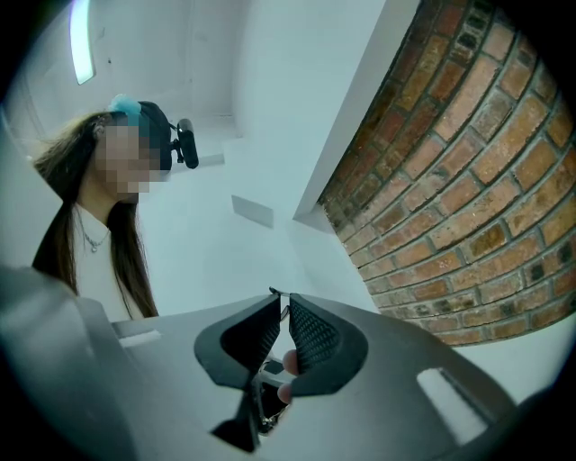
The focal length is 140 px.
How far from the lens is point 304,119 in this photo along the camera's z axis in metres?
0.326

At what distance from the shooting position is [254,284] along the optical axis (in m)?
0.553

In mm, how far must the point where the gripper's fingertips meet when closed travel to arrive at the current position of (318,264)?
445

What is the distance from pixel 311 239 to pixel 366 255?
0.228 metres

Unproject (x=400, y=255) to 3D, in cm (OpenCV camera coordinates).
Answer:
(33.2, 8.0, 33.5)

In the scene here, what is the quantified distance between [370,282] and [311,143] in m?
0.524

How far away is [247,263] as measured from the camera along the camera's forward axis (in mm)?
591

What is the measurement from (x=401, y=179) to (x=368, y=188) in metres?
0.112

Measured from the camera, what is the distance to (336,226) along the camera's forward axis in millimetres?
581

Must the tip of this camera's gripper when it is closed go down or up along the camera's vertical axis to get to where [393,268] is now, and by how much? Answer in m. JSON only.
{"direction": "down", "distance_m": 0.075}

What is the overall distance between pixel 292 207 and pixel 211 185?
1.861 ft

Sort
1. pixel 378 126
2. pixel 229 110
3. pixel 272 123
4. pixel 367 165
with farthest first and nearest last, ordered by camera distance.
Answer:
pixel 229 110
pixel 272 123
pixel 367 165
pixel 378 126

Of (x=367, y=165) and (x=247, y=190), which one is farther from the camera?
(x=247, y=190)

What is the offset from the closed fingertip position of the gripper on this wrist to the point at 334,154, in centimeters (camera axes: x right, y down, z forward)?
(14.1, -27.0, 25.4)

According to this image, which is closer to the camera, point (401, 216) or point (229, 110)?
point (401, 216)

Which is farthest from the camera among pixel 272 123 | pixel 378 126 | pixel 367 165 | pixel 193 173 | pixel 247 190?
pixel 193 173

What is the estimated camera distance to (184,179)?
2.505ft

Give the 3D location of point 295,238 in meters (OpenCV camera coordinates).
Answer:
(0.030, 0.041, 0.569)

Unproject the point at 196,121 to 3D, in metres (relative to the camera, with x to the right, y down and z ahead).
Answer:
(-1.055, -1.234, 1.142)

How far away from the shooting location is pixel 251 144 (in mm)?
807

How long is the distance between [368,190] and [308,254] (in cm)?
32.4

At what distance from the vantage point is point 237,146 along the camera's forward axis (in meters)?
0.849

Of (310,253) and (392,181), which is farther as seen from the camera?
(310,253)

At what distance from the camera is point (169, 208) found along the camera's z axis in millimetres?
655

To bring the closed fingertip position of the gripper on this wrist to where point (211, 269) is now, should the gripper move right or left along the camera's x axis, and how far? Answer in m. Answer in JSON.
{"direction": "left", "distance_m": 0.343}

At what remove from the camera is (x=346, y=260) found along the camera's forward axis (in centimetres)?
53.7

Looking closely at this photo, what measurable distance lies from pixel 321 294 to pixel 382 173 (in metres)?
0.454
